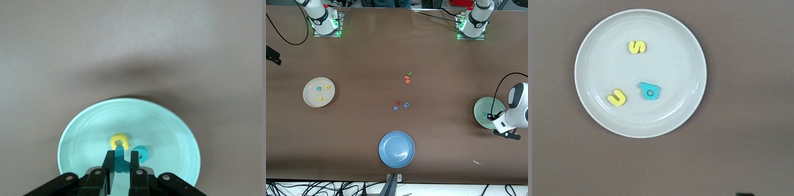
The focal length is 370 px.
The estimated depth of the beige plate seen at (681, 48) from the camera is 0.554 m.
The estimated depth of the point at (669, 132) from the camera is 0.600 m.
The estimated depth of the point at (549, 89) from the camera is 0.580 m.
